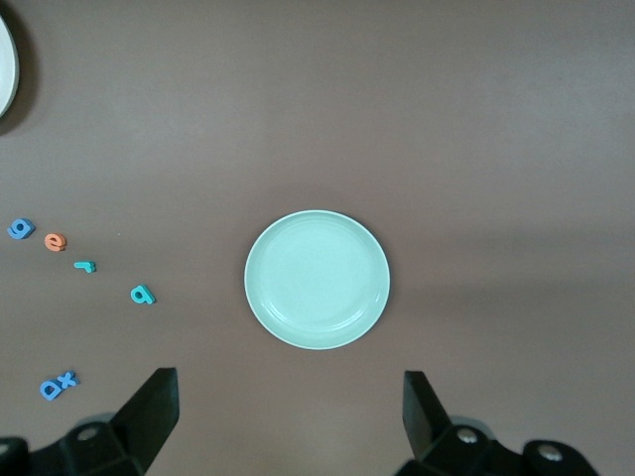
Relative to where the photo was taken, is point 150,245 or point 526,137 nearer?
point 526,137

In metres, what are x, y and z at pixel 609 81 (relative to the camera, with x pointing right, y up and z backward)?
(0.360, 0.196, -0.473)

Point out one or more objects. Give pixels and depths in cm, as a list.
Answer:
- green plate (317, 279): 54.3 cm

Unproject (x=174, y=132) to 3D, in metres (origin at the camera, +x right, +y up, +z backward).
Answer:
(-0.198, 0.145, -0.519)

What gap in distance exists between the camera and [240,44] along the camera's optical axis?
1.610 feet

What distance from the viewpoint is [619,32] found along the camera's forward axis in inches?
18.18

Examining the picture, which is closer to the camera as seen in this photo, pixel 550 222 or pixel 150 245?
pixel 550 222

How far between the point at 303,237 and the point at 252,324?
0.155 metres

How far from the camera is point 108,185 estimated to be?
21.25 inches

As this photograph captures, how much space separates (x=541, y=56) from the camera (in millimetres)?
472

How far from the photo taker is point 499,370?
55.7cm

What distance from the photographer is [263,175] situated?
52.3cm

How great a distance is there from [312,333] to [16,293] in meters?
0.458

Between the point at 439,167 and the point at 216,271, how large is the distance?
1.118ft

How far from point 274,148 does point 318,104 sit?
0.268ft

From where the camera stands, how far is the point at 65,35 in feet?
1.645

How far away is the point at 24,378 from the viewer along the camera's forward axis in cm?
61.2

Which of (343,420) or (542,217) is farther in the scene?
(343,420)
